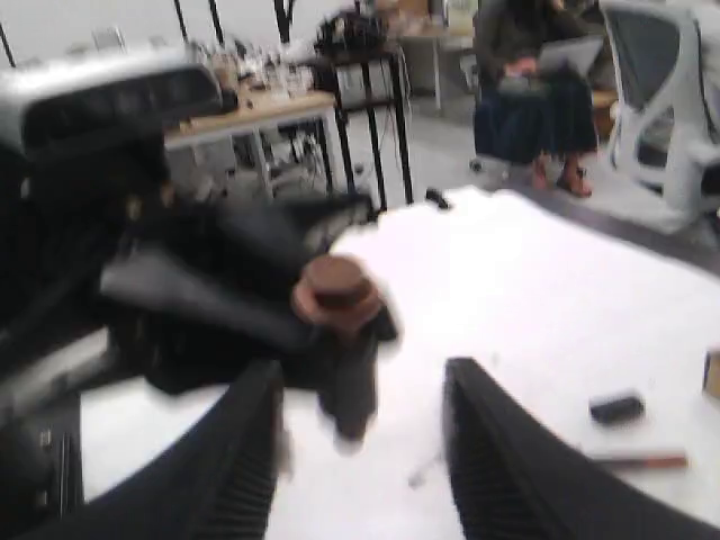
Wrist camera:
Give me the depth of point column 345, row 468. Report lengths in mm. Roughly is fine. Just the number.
403
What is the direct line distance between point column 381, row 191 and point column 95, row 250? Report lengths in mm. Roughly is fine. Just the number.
2657
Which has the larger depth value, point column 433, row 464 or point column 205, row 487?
point column 433, row 464
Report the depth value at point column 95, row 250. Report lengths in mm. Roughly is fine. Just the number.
208
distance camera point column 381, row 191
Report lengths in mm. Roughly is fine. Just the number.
2842
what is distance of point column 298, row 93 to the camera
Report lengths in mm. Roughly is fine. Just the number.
2101
